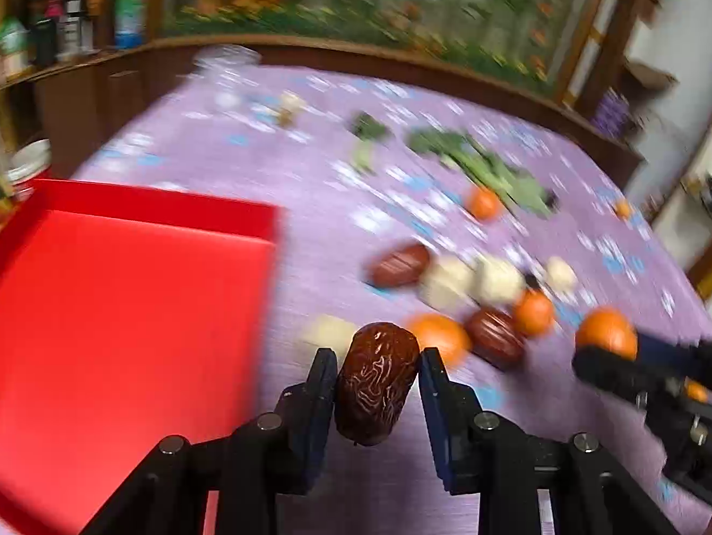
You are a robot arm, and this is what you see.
Does the date measure less than 6 cm from side to side? Return a boolean.
true
Find the depth of the date. Use centimeters. Leave out the unit.
10.8
